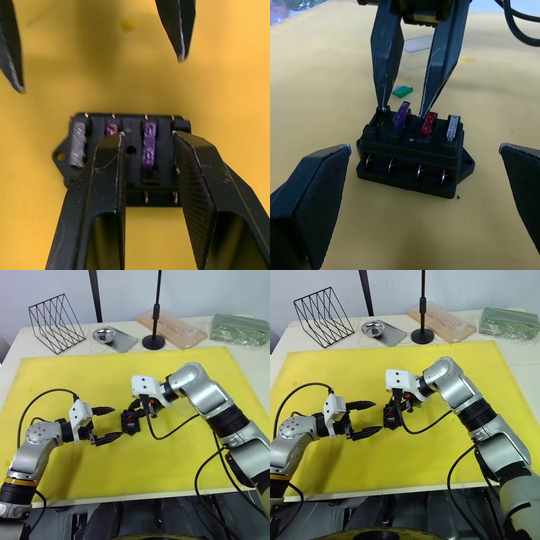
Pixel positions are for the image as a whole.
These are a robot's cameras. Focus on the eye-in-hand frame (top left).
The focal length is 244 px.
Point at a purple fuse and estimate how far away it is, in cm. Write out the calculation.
Location: (148, 149)
Edge pixels: (148, 167), (150, 122)
Size in the image = √((150 − 148)² + (167 − 122)²) = 45 px
Actual size ≈ 2.4 cm
Distance = focal length × actual size ÷ size in the image = 244 × 2.4 ÷ 45 = 13.0 cm
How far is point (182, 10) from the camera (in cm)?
10.1
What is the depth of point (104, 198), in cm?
6.1
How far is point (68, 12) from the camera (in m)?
0.16
